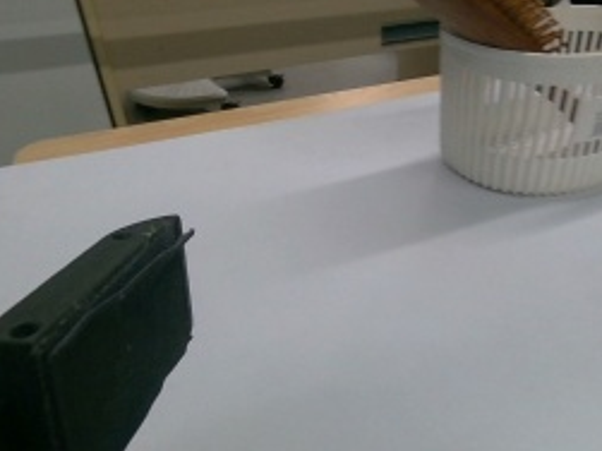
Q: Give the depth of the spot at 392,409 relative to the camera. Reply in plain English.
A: About 21.7 cm.
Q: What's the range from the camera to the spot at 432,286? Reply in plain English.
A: Somewhere near 27.6 cm.
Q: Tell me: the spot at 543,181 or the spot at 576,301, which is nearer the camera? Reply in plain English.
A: The spot at 576,301 is in front.
